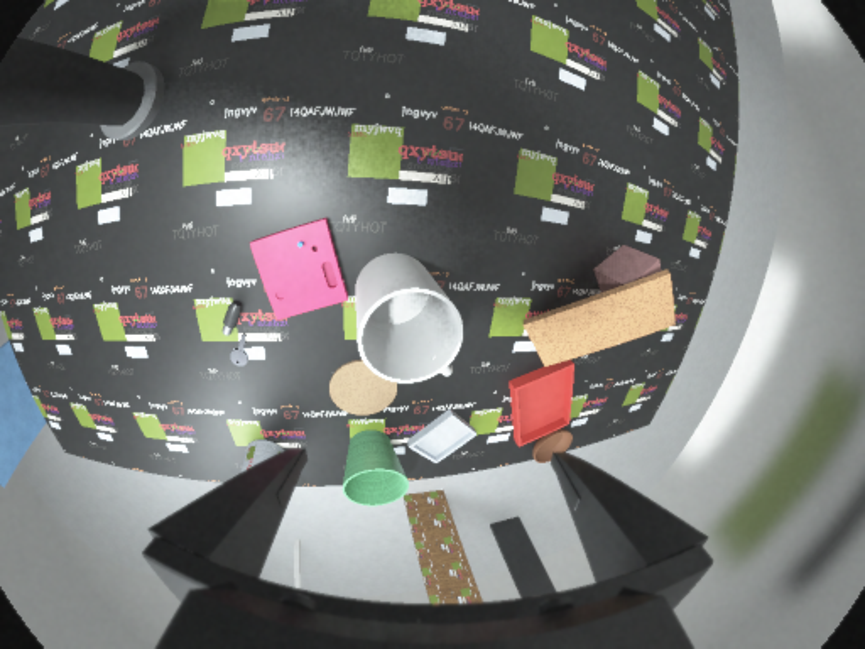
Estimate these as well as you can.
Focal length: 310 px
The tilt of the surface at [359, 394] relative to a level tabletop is 0 degrees.
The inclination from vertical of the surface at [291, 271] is 90 degrees.
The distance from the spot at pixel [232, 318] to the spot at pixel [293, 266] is 9 cm.
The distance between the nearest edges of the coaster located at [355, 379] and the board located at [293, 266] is 8 cm.
